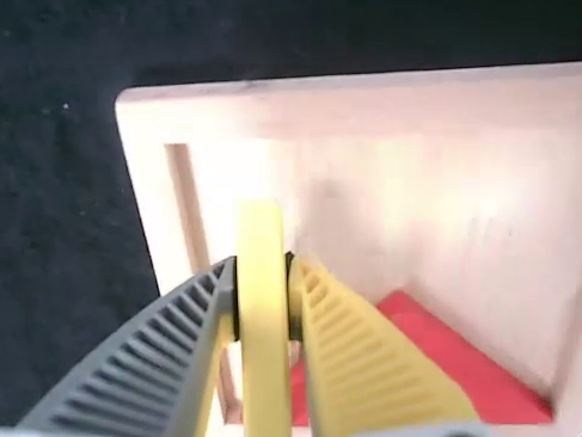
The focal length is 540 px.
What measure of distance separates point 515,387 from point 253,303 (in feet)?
0.310

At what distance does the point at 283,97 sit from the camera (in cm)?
10.9

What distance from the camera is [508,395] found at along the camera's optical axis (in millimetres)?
162

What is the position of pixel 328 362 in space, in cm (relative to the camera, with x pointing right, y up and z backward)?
(0.6, -2.5, -9.7)

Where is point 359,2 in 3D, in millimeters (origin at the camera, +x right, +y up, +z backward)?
(13, 43, -106)

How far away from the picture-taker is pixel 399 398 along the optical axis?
0.289 ft

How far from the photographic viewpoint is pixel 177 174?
0.407ft

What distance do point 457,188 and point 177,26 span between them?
0.235 ft

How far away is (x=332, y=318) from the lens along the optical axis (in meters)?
0.108

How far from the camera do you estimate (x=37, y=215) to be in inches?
5.30

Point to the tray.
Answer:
(385, 92)

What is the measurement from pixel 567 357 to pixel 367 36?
0.105 metres

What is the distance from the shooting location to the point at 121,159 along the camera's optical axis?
0.126 meters

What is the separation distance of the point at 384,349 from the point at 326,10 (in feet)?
0.217

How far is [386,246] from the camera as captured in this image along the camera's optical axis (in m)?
0.138

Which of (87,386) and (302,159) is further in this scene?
(302,159)

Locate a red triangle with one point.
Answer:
(445, 359)

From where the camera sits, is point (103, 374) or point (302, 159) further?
point (302, 159)
